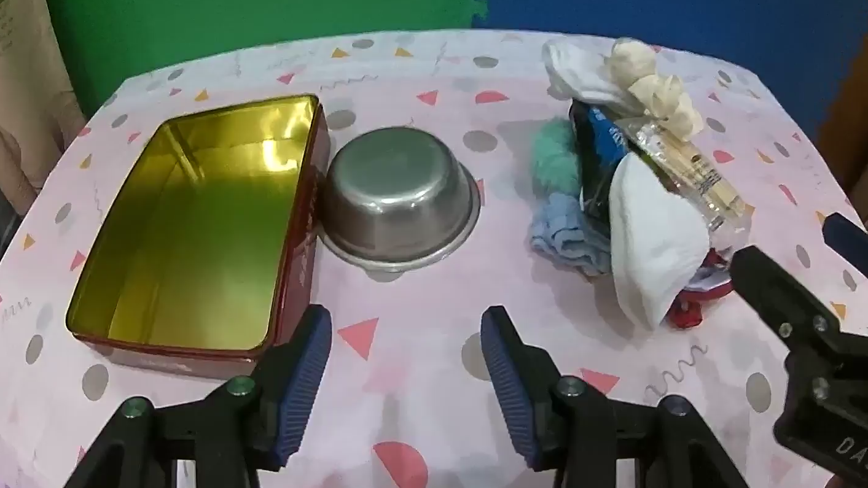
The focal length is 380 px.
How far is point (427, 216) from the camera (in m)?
0.252
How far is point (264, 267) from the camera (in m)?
0.262
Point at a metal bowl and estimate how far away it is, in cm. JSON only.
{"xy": [398, 201], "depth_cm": 24.7}
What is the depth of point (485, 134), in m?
0.346
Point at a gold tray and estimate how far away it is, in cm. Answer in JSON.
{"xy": [197, 265], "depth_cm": 26.5}
